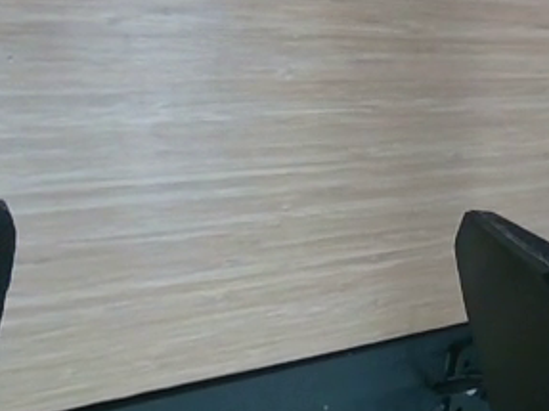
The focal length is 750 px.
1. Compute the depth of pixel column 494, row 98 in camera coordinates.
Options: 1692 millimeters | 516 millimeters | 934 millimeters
516 millimeters
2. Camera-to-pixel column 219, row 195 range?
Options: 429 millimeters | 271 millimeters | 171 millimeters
429 millimeters
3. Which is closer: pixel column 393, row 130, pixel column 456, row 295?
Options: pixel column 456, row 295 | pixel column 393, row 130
pixel column 393, row 130
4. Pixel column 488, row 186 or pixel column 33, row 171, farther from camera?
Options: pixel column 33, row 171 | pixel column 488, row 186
pixel column 488, row 186
